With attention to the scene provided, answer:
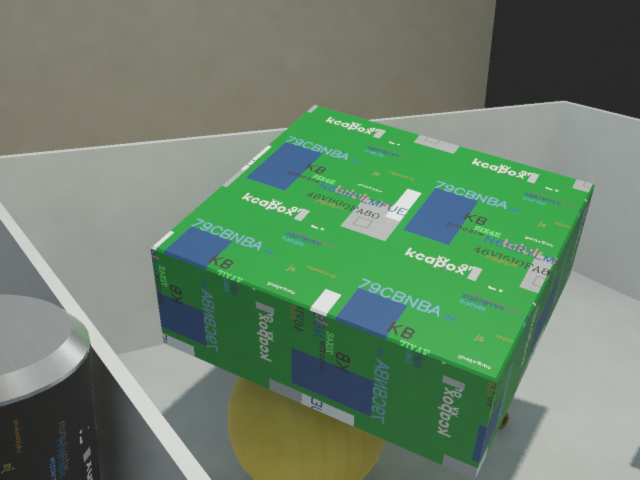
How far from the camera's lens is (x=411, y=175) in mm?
334

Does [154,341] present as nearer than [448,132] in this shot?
Yes

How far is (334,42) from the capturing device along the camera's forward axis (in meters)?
3.518

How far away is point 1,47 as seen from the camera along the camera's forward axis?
106.24 inches

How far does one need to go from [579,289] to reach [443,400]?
1.076 feet

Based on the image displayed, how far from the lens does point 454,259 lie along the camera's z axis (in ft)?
0.959

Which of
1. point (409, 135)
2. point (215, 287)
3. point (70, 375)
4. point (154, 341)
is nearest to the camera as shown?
point (70, 375)

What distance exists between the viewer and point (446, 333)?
26.3cm

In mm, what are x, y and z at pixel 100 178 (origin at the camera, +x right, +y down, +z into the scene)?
(-111, -31, 413)

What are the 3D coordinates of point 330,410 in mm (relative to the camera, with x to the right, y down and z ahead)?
(4, 62, 296)

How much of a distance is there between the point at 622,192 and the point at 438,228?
0.938 feet

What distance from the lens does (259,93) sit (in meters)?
3.366

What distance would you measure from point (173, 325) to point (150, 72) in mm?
2866

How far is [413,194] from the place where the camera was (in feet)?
1.062

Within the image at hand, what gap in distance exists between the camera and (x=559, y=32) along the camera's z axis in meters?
3.782

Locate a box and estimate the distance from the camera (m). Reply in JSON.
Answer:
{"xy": [376, 279], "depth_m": 0.283}

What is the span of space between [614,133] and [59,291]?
411 millimetres

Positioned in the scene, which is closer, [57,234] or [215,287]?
[215,287]
